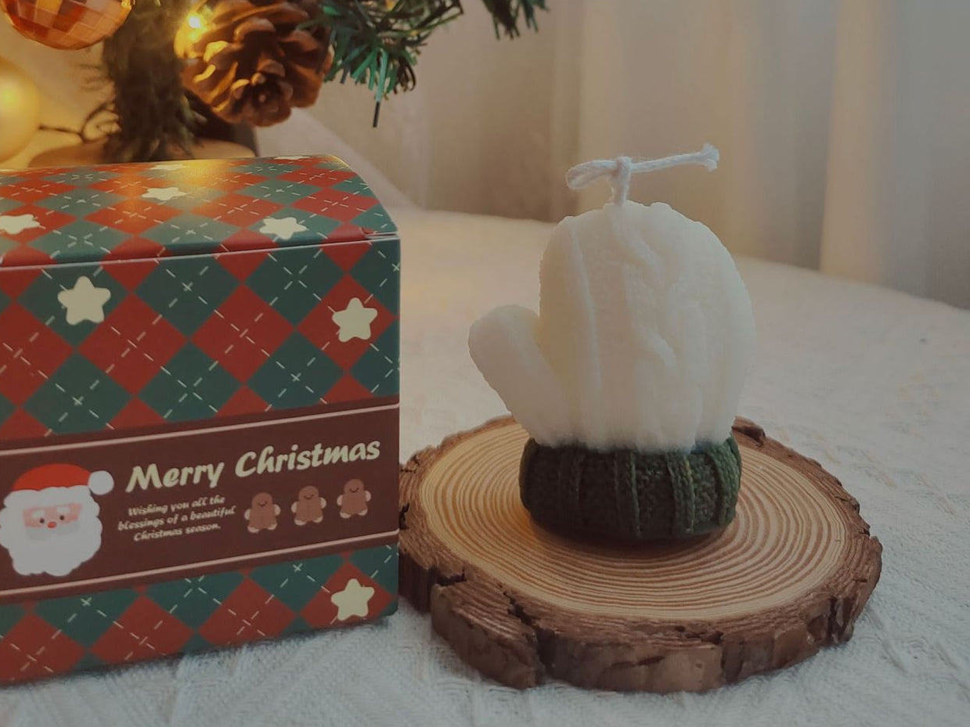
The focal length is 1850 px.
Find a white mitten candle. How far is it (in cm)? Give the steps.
Position in the image: (627, 333)
Endpoints: (637, 534), (640, 162)
Apparent size = sqrt((640 - 637)**2 + (534 - 162)**2) = 372 px
Physical size ~ 7.2 cm
Distance = focal length * physical size / apparent size = 1850 * 7.2 / 372 = 35.8 cm
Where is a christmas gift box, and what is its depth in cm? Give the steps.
Position in the image: (178, 407)
Endpoints: (129, 660), (226, 161)
Apparent size = sqrt((226 - 129)**2 + (660 - 161)**2) = 508 px
Physical size ~ 9.3 cm
Distance = focal length * physical size / apparent size = 1850 * 9.3 / 508 = 33.9 cm
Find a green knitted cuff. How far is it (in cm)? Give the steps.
Position in the image: (630, 491)
Endpoints: (521, 491), (736, 491)
Apparent size = 736 - 521 = 215 px
Physical size ~ 4.2 cm
Distance = focal length * physical size / apparent size = 1850 * 4.2 / 215 = 36.1 cm
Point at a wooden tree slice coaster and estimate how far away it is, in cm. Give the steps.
Position in the image: (632, 588)
Endpoints: (402, 562), (873, 585)
Apparent size = sqrt((873 - 402)**2 + (585 - 562)**2) = 472 px
Physical size ~ 9.0 cm
Distance = focal length * physical size / apparent size = 1850 * 9.0 / 472 = 35.3 cm
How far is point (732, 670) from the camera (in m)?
0.338
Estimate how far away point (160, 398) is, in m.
0.333
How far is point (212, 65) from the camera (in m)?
0.478
